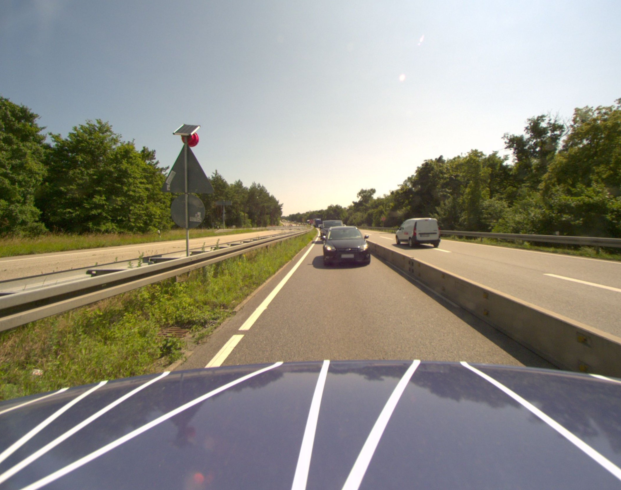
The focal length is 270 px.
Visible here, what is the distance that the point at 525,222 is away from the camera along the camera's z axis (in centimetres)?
1711

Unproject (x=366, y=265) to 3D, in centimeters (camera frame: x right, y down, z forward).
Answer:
(230, 79, 1049)

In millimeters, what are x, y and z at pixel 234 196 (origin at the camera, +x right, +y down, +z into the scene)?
(-20581, -13641, 74423)

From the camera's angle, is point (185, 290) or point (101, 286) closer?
point (101, 286)

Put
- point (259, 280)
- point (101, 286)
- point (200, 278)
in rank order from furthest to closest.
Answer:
point (259, 280), point (200, 278), point (101, 286)

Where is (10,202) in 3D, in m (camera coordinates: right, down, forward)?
(-19.20, -2.84, 18.42)

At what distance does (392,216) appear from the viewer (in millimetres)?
59408

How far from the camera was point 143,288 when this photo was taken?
13.9 ft

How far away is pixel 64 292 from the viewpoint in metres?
3.77

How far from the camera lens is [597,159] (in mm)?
15163

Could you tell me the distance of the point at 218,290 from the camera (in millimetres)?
5902

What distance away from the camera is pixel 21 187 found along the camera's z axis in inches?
720

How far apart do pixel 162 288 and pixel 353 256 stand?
6.53 metres

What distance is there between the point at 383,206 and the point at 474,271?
219 feet

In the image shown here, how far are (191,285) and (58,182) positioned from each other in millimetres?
30547

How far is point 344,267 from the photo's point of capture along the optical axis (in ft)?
34.3

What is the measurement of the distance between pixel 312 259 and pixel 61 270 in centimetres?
891

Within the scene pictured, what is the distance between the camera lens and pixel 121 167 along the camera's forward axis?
2569cm

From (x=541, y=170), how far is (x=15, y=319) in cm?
3801

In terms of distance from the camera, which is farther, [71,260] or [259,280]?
[71,260]

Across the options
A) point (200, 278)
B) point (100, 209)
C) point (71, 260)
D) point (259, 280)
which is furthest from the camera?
point (100, 209)

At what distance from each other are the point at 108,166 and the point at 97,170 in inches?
51.6

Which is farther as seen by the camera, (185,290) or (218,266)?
(218,266)
